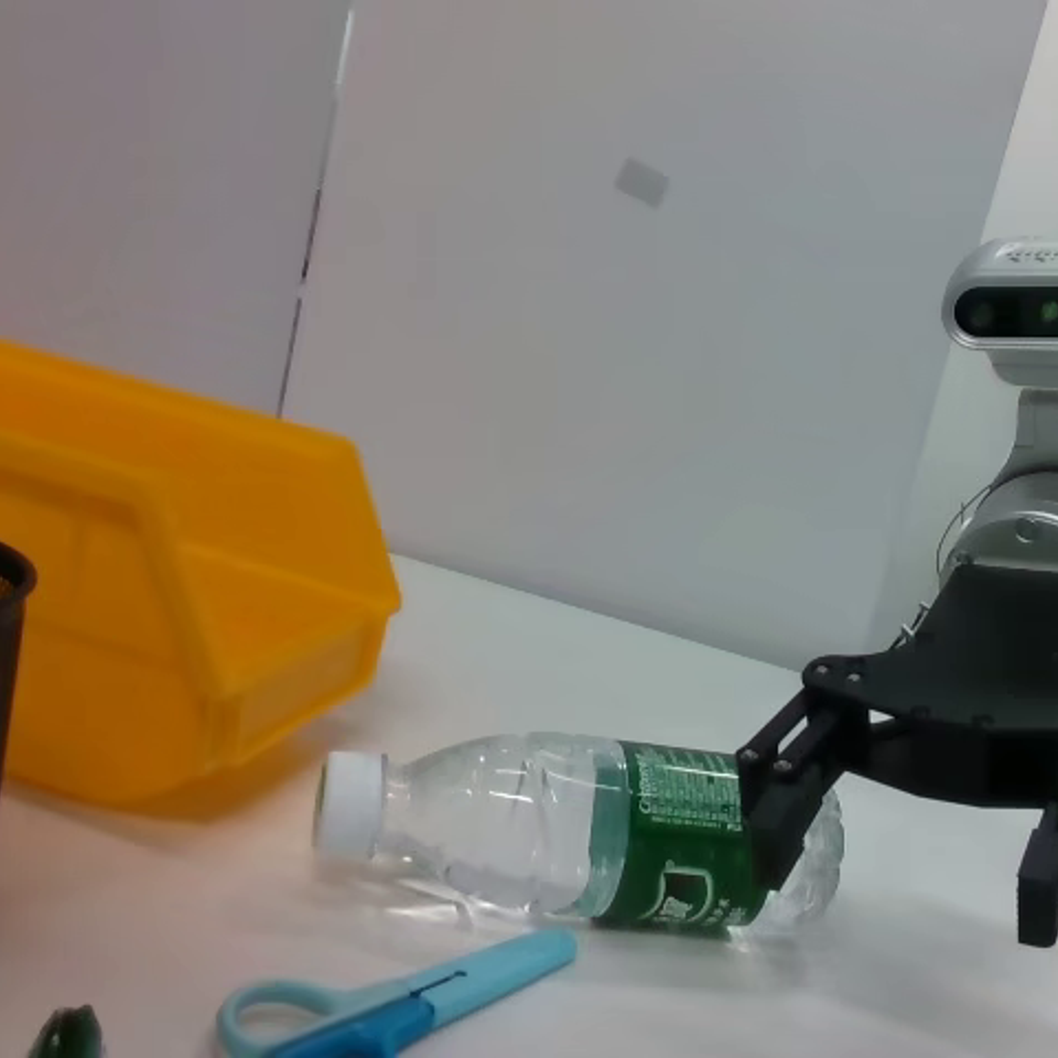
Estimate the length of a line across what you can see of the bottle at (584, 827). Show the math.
Real size ~ 17.5 cm
Edges: (318, 794), (838, 859)
Apparent size = sqrt((838 - 318)**2 + (859 - 794)**2) = 524 px
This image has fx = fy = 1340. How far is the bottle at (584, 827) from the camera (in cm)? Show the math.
Distance = focal length * real size / apparent size = 1340 * 17.5 / 524 = 44.8 cm
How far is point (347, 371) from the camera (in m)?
0.854
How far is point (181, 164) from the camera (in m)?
0.732
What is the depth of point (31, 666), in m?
0.435
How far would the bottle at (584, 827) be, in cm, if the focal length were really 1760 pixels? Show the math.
Distance = focal length * real size / apparent size = 1760 * 17.5 / 524 = 58.8 cm
